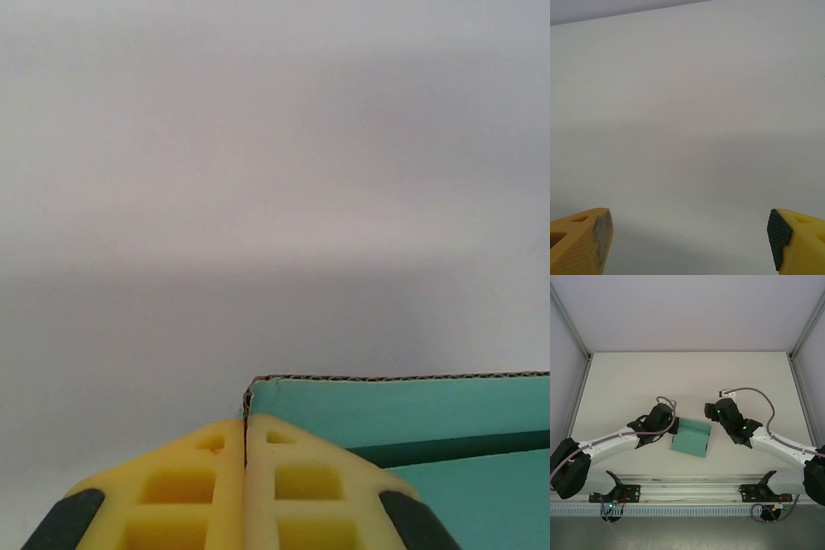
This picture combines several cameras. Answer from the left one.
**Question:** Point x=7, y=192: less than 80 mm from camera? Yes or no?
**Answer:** no

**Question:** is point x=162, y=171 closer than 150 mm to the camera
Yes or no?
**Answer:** no

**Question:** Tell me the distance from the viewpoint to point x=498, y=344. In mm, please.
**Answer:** 249

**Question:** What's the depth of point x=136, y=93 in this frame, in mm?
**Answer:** 212

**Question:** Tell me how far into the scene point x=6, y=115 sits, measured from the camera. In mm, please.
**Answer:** 185

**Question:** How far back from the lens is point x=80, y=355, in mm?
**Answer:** 169

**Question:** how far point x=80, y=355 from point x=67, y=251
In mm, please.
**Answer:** 43

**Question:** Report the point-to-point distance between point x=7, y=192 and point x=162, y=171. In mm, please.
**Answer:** 66

